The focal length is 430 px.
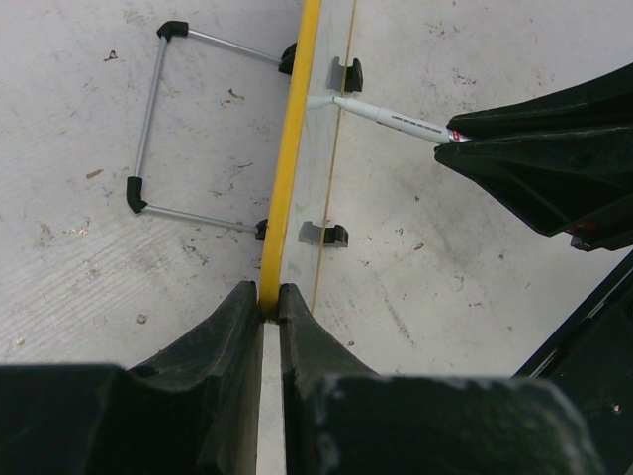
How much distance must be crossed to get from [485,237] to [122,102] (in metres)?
0.35

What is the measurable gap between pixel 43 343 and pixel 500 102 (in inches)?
18.55

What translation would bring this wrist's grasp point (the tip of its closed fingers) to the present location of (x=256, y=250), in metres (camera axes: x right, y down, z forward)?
(-0.031, -0.008, 0.187)

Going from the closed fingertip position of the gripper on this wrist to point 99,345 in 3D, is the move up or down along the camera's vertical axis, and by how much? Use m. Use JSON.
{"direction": "down", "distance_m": 0.056}

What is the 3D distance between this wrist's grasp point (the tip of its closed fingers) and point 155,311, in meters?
0.18

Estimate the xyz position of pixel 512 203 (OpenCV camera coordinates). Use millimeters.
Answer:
(113, -20, 257)

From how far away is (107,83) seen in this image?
0.31 m

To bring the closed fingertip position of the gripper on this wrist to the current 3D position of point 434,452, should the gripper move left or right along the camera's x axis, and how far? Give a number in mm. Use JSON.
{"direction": "right", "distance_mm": 25}

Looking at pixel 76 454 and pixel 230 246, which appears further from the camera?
pixel 230 246

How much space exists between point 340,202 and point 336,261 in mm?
51

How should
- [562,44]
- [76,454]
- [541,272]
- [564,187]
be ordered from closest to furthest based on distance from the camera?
1. [76,454]
2. [564,187]
3. [541,272]
4. [562,44]

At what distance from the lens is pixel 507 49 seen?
18.78 inches

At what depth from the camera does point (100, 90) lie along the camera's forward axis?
0.30 m

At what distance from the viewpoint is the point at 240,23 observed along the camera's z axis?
0.36 m

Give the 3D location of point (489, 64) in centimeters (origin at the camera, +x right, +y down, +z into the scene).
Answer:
(18.0, -18.1, 46.3)

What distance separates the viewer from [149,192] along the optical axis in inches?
12.17

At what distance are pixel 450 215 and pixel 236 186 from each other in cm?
20.7

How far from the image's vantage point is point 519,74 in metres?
0.48

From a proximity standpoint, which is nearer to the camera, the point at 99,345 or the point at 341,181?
the point at 99,345

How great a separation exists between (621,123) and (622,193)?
0.04 meters

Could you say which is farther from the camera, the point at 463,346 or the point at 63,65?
the point at 463,346

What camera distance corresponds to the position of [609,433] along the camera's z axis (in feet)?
1.48

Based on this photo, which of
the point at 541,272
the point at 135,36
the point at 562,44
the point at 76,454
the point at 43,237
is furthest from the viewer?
the point at 562,44

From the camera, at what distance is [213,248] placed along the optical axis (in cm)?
32.2

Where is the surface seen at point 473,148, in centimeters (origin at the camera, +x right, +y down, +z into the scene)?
(8.6, -4.9, 24.3)

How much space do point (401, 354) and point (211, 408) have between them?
342mm

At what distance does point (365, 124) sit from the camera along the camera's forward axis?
39.2 centimetres
